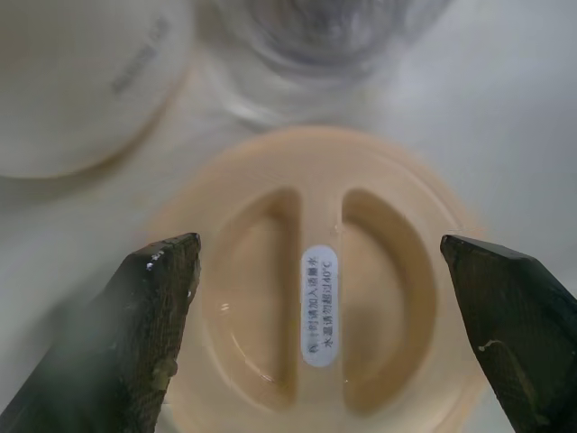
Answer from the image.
What's nearer the camera in this picture, point (359, 355) or point (428, 83)?
point (359, 355)
Please determine whether point (331, 392) is closer to the camera than point (188, 78). Yes or no?
yes
Which object lies further away from the lens, point (496, 303) or point (410, 53)?
point (410, 53)
How long would a straight line from point (410, 53) to point (496, 303) be?
5 inches
